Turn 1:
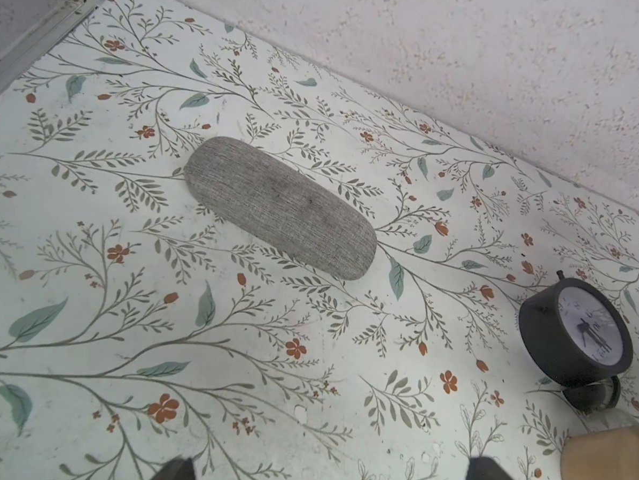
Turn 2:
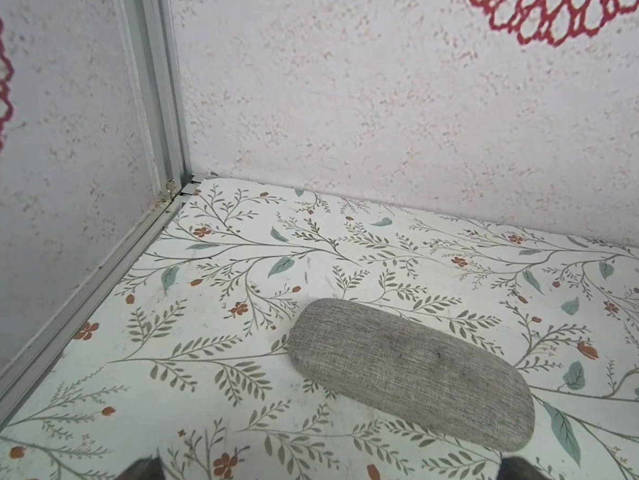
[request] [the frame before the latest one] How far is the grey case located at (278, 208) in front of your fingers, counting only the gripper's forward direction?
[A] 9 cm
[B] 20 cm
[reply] [B] 20 cm
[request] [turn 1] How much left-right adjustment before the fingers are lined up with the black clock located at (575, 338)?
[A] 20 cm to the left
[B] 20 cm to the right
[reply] [B] 20 cm to the right
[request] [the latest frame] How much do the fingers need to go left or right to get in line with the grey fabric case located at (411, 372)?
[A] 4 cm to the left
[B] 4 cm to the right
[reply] [B] 4 cm to the right
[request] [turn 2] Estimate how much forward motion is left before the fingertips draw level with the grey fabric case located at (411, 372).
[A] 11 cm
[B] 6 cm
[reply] [A] 11 cm
